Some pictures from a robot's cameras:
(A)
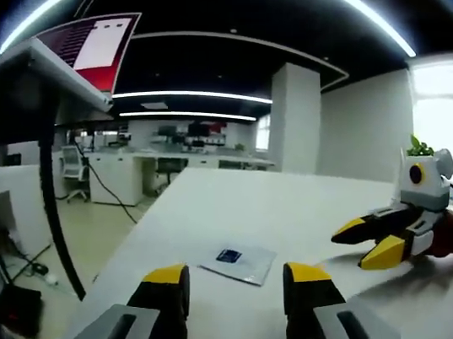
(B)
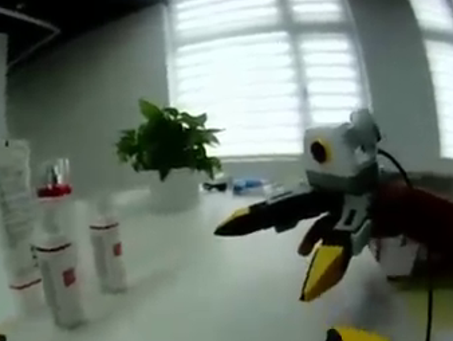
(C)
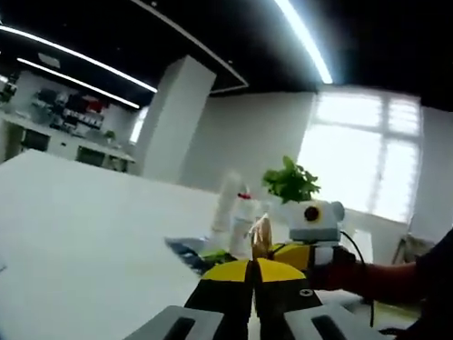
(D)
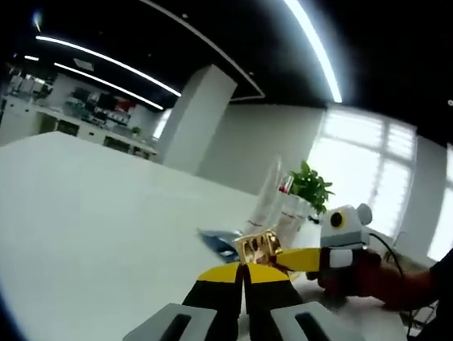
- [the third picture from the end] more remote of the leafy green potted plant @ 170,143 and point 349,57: Point 349,57
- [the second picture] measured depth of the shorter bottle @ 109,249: 0.29 m
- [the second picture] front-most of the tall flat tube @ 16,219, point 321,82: The tall flat tube @ 16,219
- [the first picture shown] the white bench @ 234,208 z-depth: 0.33 m
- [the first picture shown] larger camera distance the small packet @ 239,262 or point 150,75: Point 150,75
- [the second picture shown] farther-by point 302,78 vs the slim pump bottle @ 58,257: 2.06 m
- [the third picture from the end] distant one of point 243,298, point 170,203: Point 170,203
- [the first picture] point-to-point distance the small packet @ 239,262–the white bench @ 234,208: 0.17 m
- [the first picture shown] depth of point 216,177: 0.70 m
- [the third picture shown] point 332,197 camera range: 2.16 m
